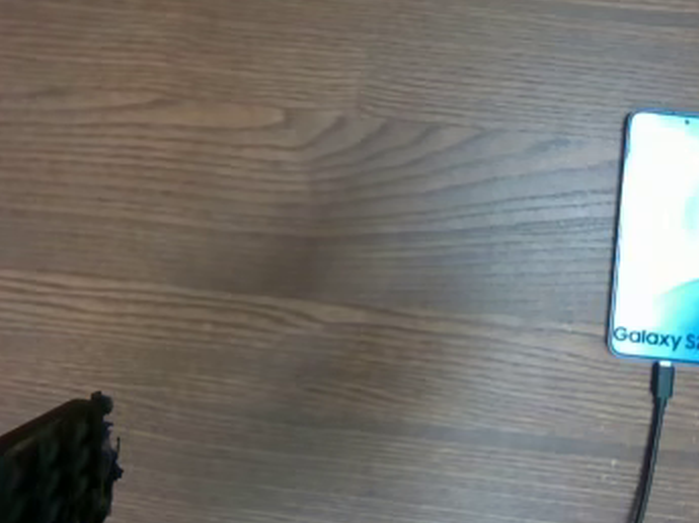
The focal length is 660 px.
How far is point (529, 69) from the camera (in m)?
0.435
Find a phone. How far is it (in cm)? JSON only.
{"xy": [683, 146], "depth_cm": 42.2}
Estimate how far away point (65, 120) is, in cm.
43.6
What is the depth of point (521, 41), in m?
0.437
